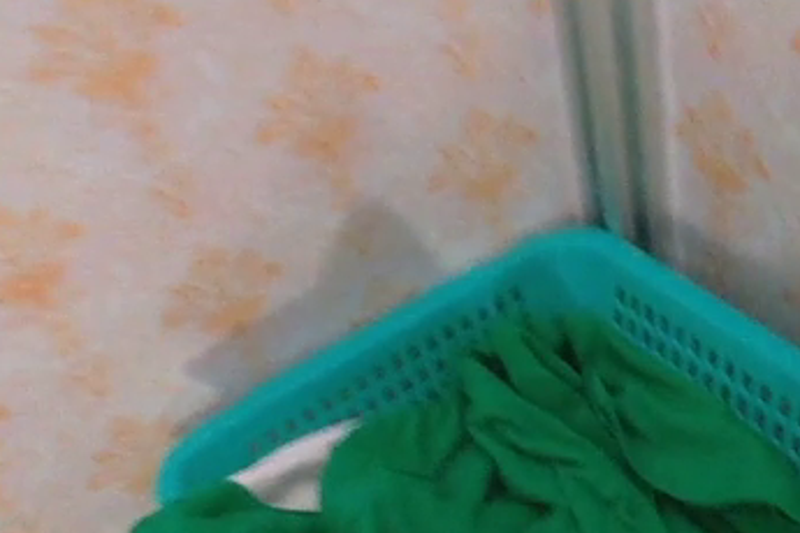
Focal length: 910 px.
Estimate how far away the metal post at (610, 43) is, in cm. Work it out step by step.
Actual size ≈ 4.1 cm
Edge pixels: (564, 48), (656, 40)
Size in pixels = √((656 - 564)² + (48 - 40)²) = 92 px
Depth = focal length × actual size / size in pixels = 910 × 4.1 / 92 = 40.6 cm
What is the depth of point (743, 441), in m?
0.379
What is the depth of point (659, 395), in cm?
42.7
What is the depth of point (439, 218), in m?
0.453
